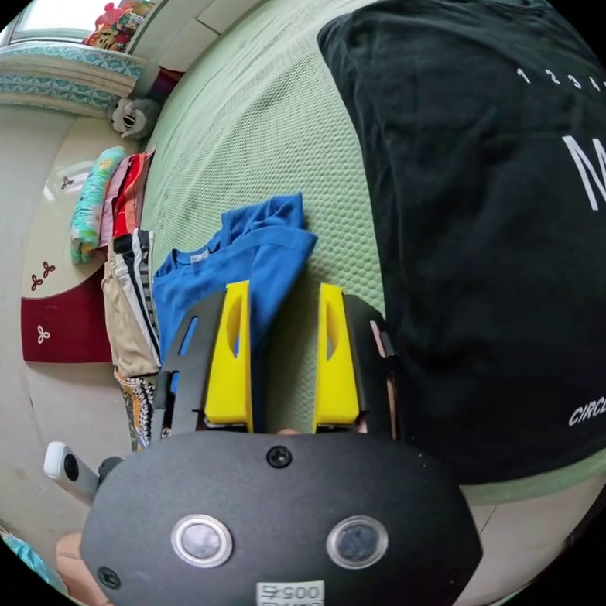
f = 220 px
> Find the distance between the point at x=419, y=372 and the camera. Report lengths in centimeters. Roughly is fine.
The estimated depth of the point at x=419, y=372 from the camera is 11 cm.
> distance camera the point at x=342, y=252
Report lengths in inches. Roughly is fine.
From the viewpoint of this photo, the point at x=342, y=252 is 7 in away.
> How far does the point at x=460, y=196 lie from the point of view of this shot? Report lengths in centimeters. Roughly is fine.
The estimated depth of the point at x=460, y=196 from the camera is 8 cm.
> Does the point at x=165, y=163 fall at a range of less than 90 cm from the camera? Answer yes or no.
yes
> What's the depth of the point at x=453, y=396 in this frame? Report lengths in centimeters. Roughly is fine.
From the viewpoint of this photo, the point at x=453, y=396 is 9 cm away.
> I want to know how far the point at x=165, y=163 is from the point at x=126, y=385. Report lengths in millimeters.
The Euclidean distance from the point at x=165, y=163 to the point at x=126, y=385 measures 917 mm.
